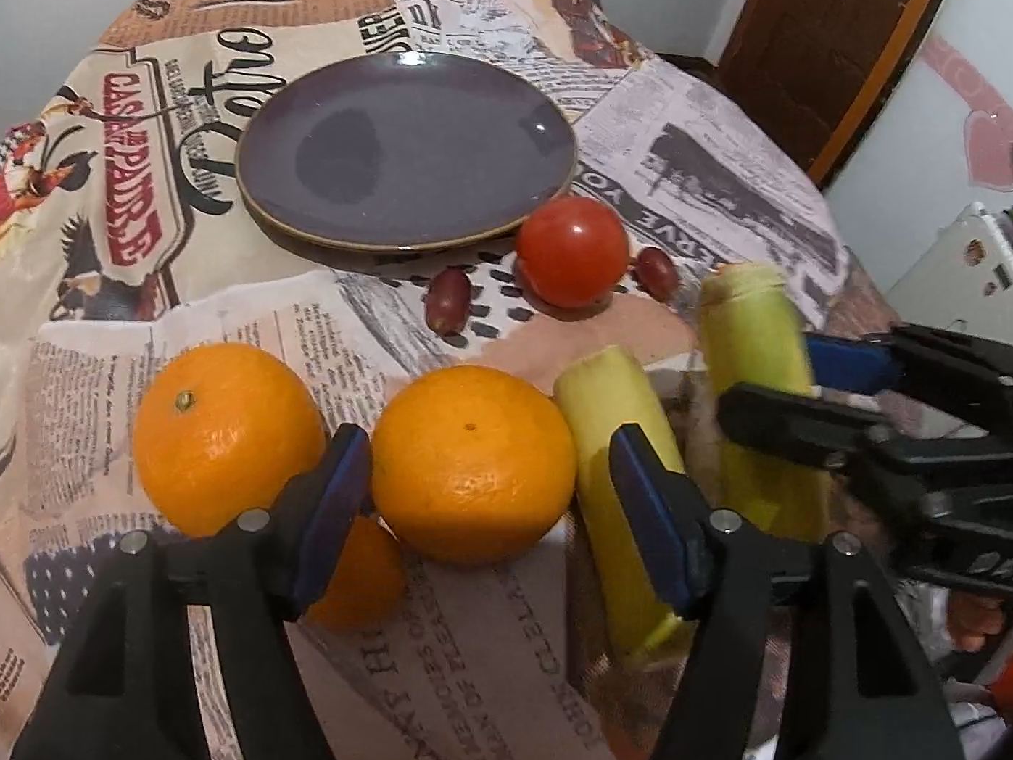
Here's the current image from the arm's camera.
From the image, the width of the red tomato is estimated at 49 millimeters.
Between the purple plate and the big orange seen at column 474, row 463, the one closer to the camera is the big orange.
The distance between the lens and the red tomato is 173 millimeters.
